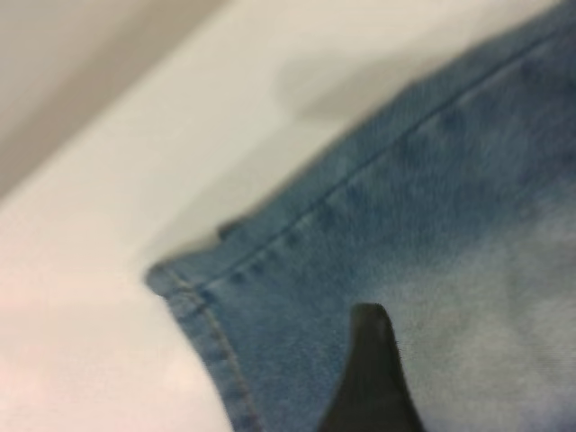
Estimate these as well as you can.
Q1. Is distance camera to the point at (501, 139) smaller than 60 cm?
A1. Yes.

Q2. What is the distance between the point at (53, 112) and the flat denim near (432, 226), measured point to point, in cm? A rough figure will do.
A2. Somewhere around 21 cm.

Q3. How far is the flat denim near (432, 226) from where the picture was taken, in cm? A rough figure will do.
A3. 27 cm.

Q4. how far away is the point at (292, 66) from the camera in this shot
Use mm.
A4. Close to 275 mm.

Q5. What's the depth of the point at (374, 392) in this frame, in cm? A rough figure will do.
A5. It's about 9 cm away.

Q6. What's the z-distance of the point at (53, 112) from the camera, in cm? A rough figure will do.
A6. 30 cm.

